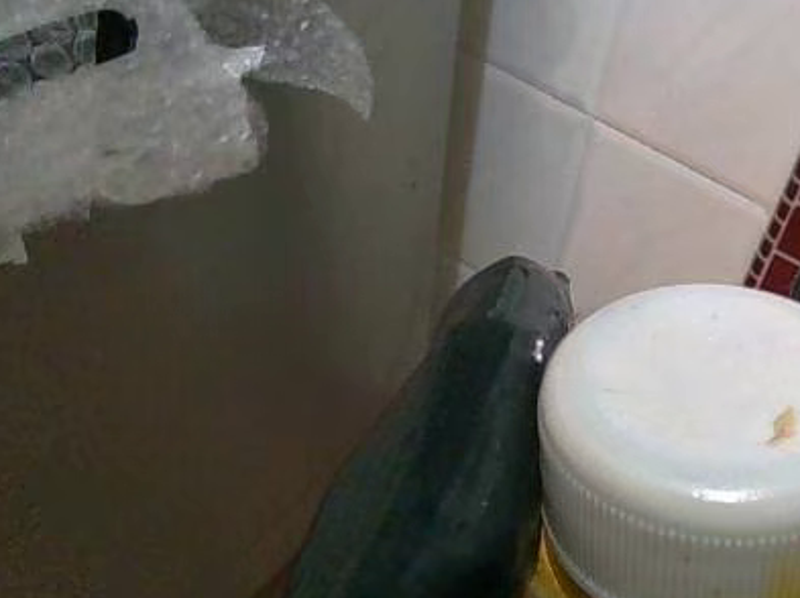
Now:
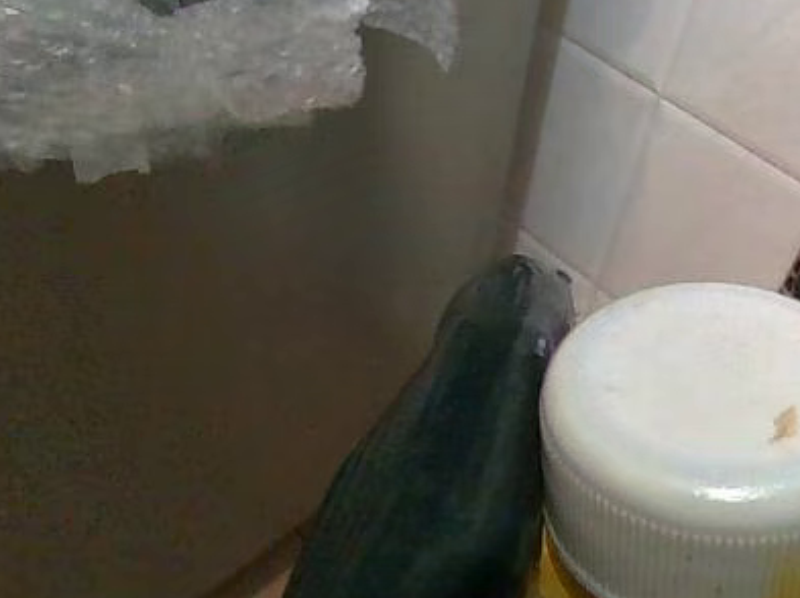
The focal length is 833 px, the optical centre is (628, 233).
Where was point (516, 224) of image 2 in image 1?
[454, 259]
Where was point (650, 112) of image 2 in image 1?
[584, 135]
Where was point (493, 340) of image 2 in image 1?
on the gripper
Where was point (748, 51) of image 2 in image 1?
[679, 67]
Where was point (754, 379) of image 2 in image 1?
on the gripper
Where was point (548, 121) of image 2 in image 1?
[479, 149]
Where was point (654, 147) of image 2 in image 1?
[591, 170]
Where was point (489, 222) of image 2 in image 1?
[425, 261]
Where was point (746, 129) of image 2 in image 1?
[683, 146]
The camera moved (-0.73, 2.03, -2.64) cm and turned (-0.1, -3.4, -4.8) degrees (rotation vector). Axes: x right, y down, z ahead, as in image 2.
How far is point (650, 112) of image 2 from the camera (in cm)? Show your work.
Same point in image 1: (584, 135)
Lens distortion: small
Without the rotation = (584, 135) rotated by (0.1, 3.4, 4.8) degrees = (642, 132)
Disparity in y = 132 - 112 = 20 px
Pixels from centre = 132 - 233 = -101 px
Depth = (focal length × move down - pixels from centre × move ahead) / disparity = (833 × 2.03 - (-101) × (-2.64)) / 20 = (1690.99 - 266.64) / 20 = 1424.35 / 20 = 71.2 cm
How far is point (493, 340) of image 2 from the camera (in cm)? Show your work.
Same point in image 1: it moves with the camera, so can't triangulate
Depth ≈ 7.2 cm
